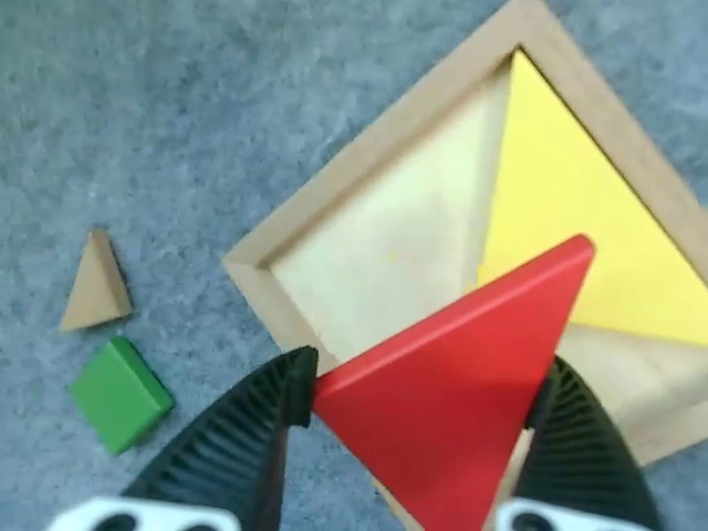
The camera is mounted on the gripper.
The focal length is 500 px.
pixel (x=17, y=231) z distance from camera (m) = 0.212
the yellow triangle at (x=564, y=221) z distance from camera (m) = 0.129
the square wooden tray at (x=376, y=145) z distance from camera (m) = 0.145
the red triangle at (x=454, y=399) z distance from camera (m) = 0.108
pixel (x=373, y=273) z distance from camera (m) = 0.158
